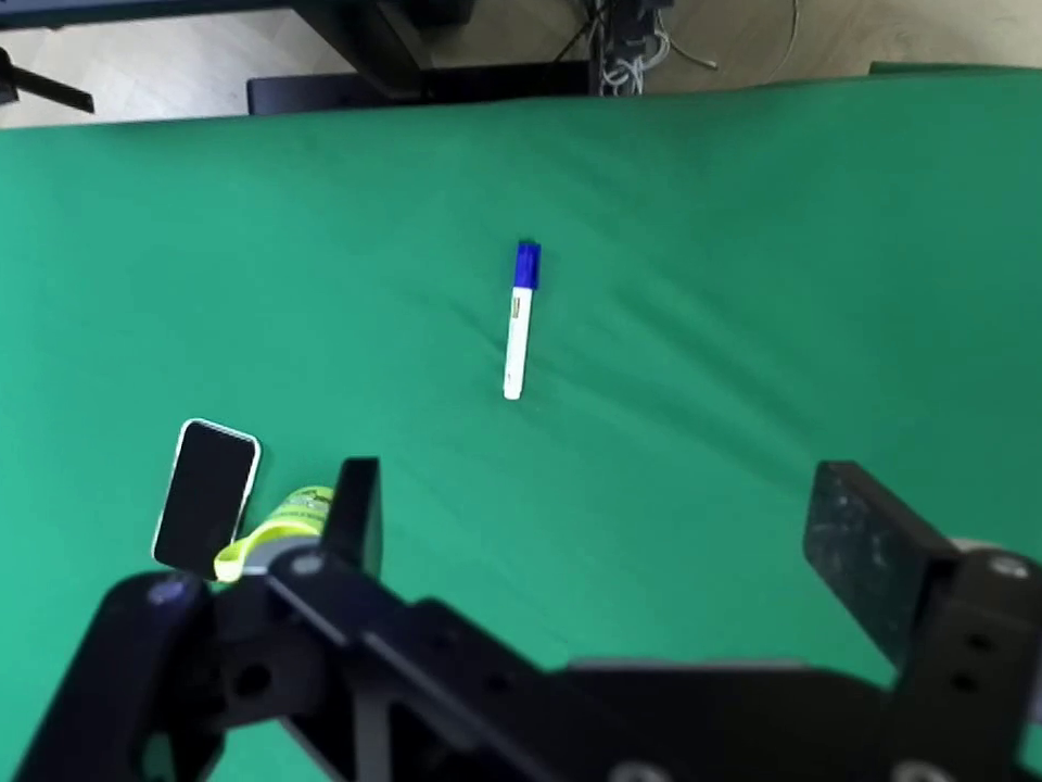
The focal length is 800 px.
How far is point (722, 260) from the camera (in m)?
0.66
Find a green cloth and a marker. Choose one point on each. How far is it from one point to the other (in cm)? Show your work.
Green cloth: pixel (839, 289), depth: about 65.5 cm
Marker: pixel (530, 253), depth: about 66.4 cm
Difference across the image: about 25.5 cm
Depth difference = 66.4 - 65.5 = 0.9 cm
Distance = sqrt(difference across the image^2 + depth difference^2) = sqrt(25.5^2 + 0.9^2) = 25.5 cm
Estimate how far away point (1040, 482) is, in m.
0.67
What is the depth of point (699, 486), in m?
0.70
